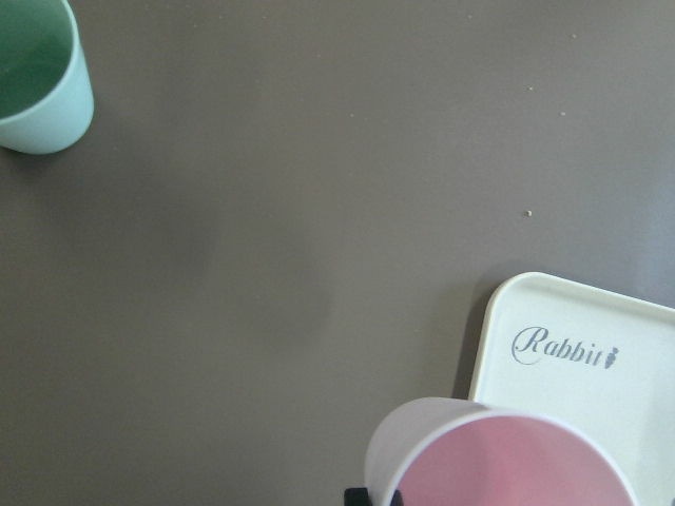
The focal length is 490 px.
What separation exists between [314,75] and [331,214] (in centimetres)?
9.0

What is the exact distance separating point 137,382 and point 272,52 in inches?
8.45

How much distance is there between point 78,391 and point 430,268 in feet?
0.730

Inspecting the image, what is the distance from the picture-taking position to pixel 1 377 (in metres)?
0.261

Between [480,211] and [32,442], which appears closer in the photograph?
[32,442]

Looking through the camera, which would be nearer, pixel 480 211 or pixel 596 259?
pixel 480 211

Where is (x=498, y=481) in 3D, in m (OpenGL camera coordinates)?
(0.069, -0.096, -0.210)

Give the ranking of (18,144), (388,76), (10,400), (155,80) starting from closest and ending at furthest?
(18,144) → (10,400) → (155,80) → (388,76)

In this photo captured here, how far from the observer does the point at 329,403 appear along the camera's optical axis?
304 millimetres

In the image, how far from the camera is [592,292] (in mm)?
351

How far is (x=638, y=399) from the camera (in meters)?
0.361

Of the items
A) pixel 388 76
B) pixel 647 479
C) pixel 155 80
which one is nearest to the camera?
pixel 155 80

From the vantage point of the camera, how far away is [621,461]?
1.161 feet

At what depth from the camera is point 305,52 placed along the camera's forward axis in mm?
314

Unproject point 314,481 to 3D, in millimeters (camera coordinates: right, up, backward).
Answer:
(-14, -137, -299)

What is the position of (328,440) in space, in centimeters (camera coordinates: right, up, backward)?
(-0.6, -11.4, -30.3)

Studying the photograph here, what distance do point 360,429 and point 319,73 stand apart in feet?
0.748

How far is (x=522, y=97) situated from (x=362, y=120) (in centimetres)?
12.4

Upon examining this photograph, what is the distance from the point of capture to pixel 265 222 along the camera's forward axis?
0.301 metres

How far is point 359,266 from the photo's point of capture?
12.37 inches

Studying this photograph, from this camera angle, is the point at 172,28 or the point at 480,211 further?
the point at 480,211

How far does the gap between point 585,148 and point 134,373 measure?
34.4cm

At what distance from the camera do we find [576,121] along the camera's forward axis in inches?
14.31
